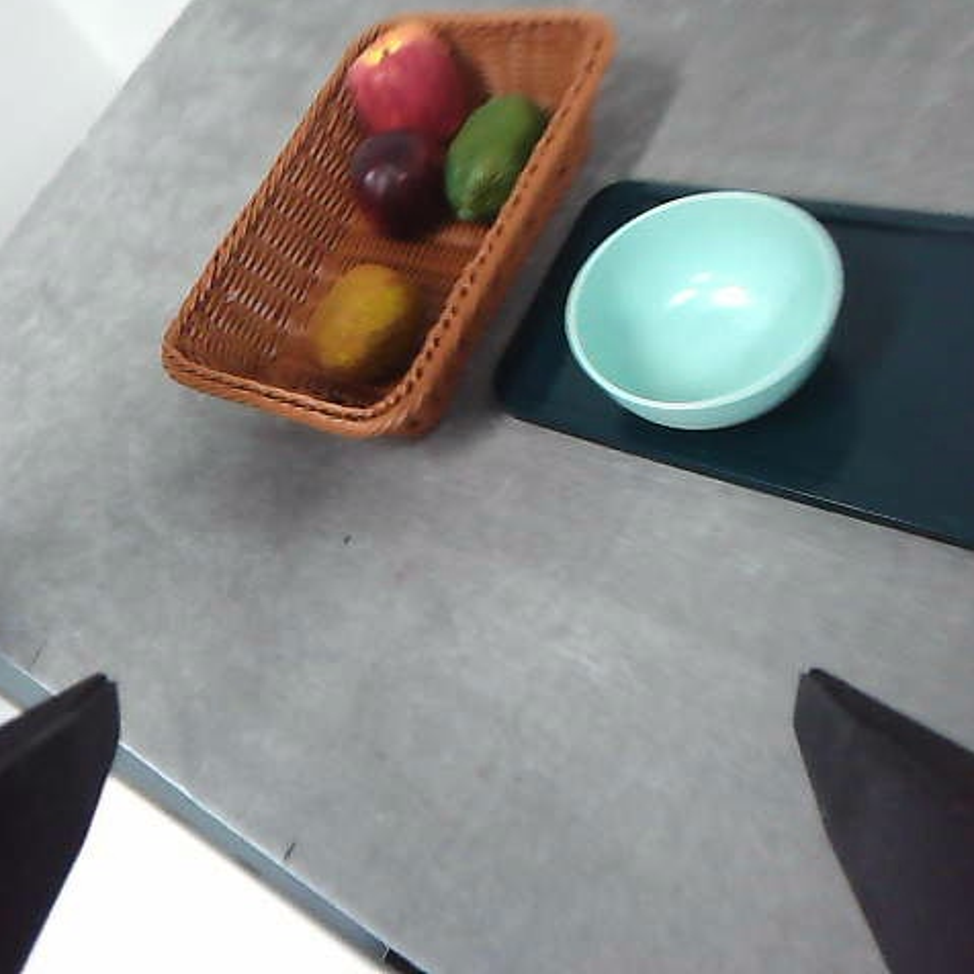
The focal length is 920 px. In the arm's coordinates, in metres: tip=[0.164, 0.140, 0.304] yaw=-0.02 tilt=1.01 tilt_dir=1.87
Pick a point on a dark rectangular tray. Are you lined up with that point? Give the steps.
Dark rectangular tray: pixel (927, 426)
Spot straight below the gripper: (794, 936)
Error right in the image ~ 0.093 m
Error up in the image ~ 0.197 m
Image right, in the arm's axes = (cos(yaw), sin(yaw)) = (cos(-0.02), sin(-0.02)) = (1.000, -0.020)
Image up, in the arm's axes = (-sin(yaw), cos(yaw)) = (0.020, 1.000)
Move = error right * image right + error up * image up = 0.093 * (1.000, -0.020) + 0.197 * (0.020, 1.000) = (0.097, 0.195) m
New position = tip + move = (0.164, 0.140) + (0.097, 0.195) = (0.261, 0.335) m
Length of the move = sqrt(0.097**2 + 0.195**2) = 0.218 m
Lined up (within 0.02 m)? 0.218 >= 0.02, so no
